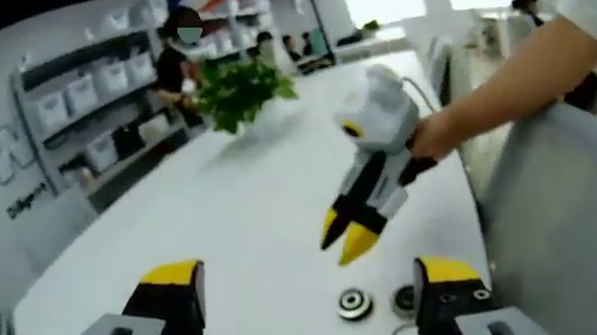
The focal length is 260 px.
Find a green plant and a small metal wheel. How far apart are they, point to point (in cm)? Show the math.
Green plant: at (234, 93), depth ≈ 80.5 cm
Small metal wheel: at (355, 301), depth ≈ 25.0 cm
Offset across the image ≈ 44.6 cm
Depth offset = 80.5 - 25.0 = 55.5 cm
Distance = √(offset across the image² + depth offset²) = √(44.6² + 55.5²) = 71.2 cm
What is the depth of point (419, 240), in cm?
31.6
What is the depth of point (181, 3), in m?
2.973
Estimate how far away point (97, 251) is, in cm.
53.4
